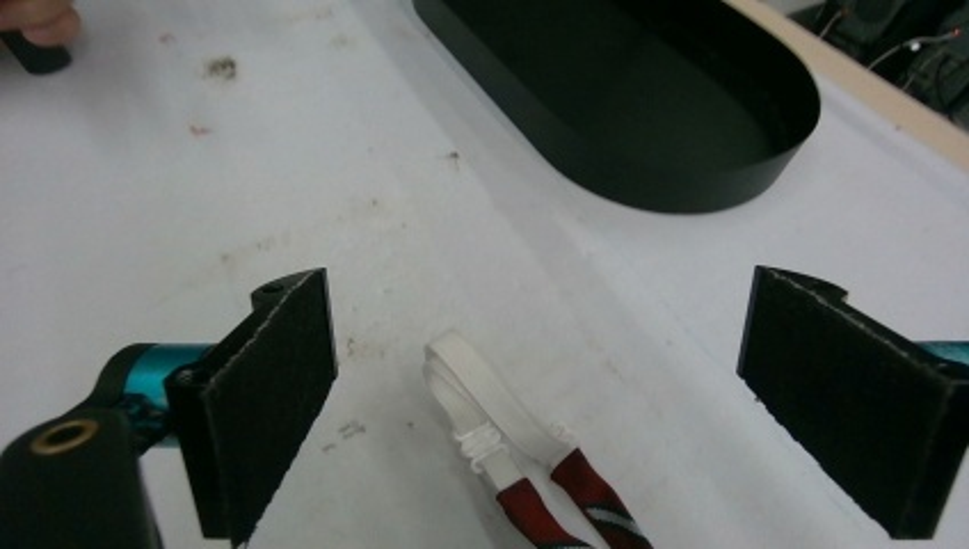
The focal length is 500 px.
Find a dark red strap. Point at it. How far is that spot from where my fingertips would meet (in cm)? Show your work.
Where the fingertips would meet: pixel (523, 302), depth ≈ 11.2 cm
Dark red strap: pixel (519, 440), depth ≈ 15.7 cm
Forward = object depth - fingertip depth = 15.7 - 11.2 = 4.5 cm
Right of the fingertips ≈ 0.3 cm
Down from the fingertips ≈ 4.6 cm
Distance = sqrt(forward^2 + right^2 + down^2) = sqrt(4.5^2 + 0.3^2 + 4.6^2) = 6.4 cm
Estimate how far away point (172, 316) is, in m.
0.20
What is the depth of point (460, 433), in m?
0.17
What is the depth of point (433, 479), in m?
0.17
